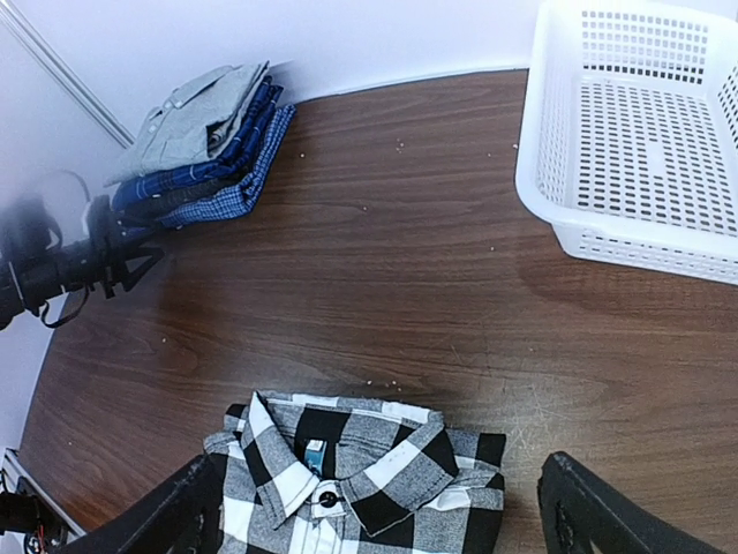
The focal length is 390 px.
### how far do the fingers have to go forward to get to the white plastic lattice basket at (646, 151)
about 29.3 cm

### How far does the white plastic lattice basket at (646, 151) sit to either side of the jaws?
right by 28.4 cm

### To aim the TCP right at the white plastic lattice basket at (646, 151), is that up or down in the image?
up

